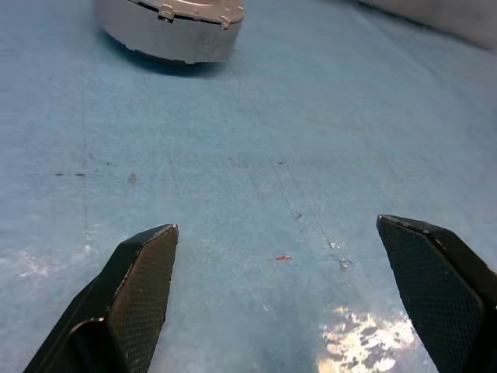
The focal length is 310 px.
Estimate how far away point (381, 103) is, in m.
0.295
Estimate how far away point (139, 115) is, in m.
0.174
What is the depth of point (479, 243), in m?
0.202
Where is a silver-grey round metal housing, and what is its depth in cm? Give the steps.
Position in the image: (192, 31)
Edge pixels: (106, 31), (238, 31)
Span in pixels = 238 − 106 = 132 px
Physical span ≈ 8.4 cm
Depth = focal length × physical span ÷ span in pixels = 310 × 8.4 ÷ 132 = 19.7 cm
